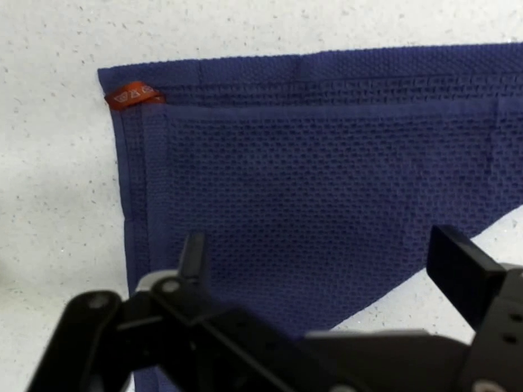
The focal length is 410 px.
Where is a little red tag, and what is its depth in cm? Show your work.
Position in the image: (134, 95)
Endpoints: (105, 100), (157, 90)
Apparent size = √((157 − 105)² + (100 − 90)²) = 53 px
True size ≈ 3.4 cm
Depth = focal length × true size / apparent size = 410 × 3.4 / 53 = 26.3 cm
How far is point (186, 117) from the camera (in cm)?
26.7
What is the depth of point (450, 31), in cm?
23.4
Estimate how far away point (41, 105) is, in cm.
27.9
